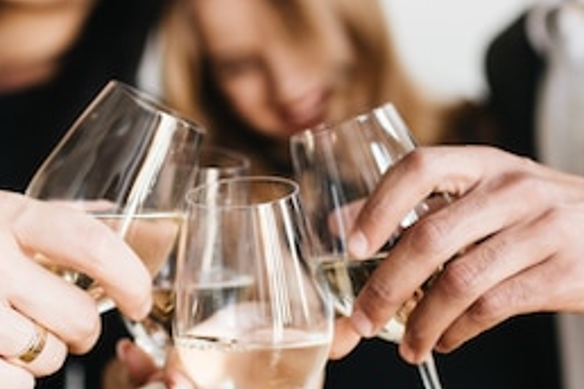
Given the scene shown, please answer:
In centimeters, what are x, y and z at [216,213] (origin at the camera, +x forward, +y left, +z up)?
(79, 5, -1)

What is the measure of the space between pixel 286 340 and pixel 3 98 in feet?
2.83

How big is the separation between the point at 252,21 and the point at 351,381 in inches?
18.1

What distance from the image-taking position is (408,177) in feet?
2.59

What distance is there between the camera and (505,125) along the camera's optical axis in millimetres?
1387

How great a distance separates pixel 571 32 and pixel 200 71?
1.46 feet

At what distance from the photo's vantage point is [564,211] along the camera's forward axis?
2.59ft

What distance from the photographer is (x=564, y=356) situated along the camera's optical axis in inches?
51.7

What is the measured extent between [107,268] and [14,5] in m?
0.88

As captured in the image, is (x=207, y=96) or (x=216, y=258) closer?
(x=216, y=258)

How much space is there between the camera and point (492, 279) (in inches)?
30.3

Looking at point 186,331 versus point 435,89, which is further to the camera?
point 435,89

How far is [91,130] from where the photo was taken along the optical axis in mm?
857

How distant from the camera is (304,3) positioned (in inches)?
58.7

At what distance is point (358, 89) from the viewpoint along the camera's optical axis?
1477 mm

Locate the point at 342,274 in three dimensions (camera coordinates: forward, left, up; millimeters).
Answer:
(835, -35, -55)

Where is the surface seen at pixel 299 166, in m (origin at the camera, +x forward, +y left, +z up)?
(0.90, -0.01, 0.02)

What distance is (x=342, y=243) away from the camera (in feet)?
2.77

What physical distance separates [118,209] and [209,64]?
68 cm

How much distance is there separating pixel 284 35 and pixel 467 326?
2.49 feet
